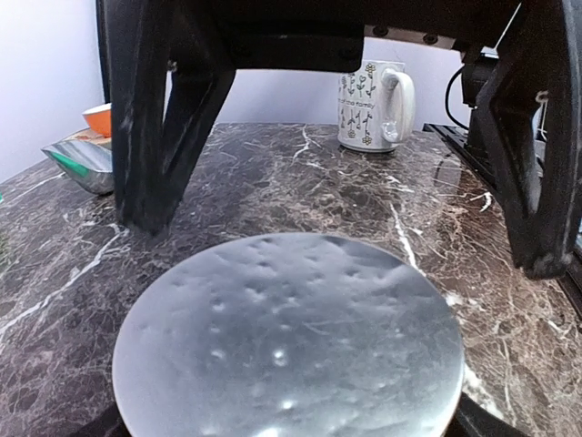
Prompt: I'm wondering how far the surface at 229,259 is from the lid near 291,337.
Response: 0.033 metres.

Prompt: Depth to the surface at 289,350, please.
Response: 0.061 metres.

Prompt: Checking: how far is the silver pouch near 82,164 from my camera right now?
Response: 0.262 metres.

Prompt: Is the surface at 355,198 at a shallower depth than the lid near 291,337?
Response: No.

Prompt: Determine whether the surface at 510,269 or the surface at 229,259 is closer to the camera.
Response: The surface at 229,259.

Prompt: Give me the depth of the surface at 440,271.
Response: 0.179 metres.

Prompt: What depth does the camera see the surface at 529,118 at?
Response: 0.080 metres.

